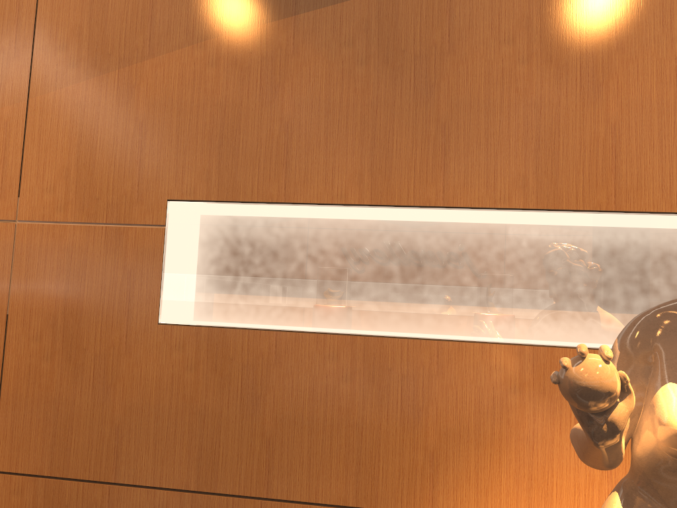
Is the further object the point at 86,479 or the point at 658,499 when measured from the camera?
the point at 86,479

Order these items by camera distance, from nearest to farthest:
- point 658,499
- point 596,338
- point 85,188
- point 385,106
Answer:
point 658,499
point 596,338
point 385,106
point 85,188

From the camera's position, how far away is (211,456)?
6.01 feet

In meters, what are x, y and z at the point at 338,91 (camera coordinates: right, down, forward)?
(0.00, -0.52, 1.88)

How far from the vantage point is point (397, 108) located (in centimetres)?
185

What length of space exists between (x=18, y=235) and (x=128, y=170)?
1.46ft

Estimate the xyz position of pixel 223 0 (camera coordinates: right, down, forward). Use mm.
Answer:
(-387, -850, 1965)

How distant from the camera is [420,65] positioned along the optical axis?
6.07 ft

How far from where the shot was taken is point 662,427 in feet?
3.50

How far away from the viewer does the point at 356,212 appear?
6.05ft

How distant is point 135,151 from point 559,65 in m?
1.39

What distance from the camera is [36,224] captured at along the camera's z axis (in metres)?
1.99

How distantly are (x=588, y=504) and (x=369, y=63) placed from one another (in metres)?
1.47

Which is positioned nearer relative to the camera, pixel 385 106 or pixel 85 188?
pixel 385 106

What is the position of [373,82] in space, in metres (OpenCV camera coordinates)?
(0.11, -0.55, 1.87)

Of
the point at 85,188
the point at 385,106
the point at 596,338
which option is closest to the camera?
the point at 596,338

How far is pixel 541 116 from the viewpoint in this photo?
178cm

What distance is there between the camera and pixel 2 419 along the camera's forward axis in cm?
194

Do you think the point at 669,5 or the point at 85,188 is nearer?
the point at 669,5

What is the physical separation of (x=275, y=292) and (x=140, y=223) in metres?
0.51

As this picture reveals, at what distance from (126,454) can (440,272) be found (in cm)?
115

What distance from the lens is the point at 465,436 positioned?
173cm

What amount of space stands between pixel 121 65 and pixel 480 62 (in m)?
1.19
